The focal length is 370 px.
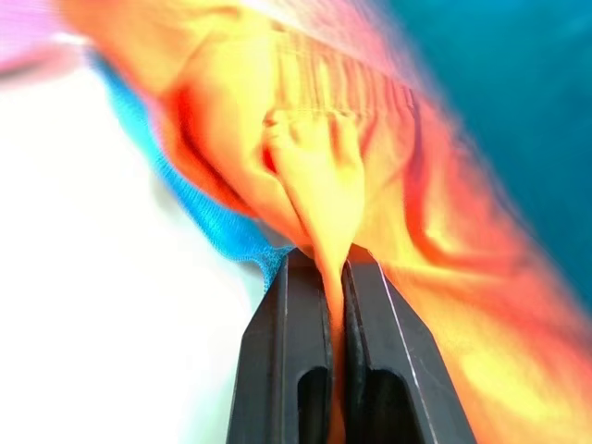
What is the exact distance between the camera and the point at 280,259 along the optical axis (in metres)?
0.085

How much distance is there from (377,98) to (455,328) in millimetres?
80

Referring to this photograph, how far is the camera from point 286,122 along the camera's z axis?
99mm

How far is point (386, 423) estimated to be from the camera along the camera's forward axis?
0.062 meters

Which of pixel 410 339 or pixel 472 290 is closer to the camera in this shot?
pixel 410 339

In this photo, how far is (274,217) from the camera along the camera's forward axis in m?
0.081

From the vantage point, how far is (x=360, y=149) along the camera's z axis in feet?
0.375

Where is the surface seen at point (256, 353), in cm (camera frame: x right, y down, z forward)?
(-0.6, 2.2, 6.1)

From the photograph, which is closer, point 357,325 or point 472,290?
point 357,325

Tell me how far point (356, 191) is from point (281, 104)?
0.109ft

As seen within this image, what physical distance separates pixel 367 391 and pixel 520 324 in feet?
0.203

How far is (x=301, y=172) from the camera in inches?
3.30

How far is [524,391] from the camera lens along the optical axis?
0.287 feet

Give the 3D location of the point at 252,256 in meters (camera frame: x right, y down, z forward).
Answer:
(-0.010, 0.009, 0.097)

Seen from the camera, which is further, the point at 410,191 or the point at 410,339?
the point at 410,191

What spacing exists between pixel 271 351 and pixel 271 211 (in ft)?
0.104

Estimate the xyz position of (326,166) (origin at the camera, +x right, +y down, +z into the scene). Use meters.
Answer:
(0.009, -0.014, 0.093)

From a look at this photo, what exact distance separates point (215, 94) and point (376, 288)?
62 millimetres

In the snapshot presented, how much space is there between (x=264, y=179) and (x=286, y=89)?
40mm

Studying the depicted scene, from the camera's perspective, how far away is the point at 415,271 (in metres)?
0.104

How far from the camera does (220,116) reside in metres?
0.091
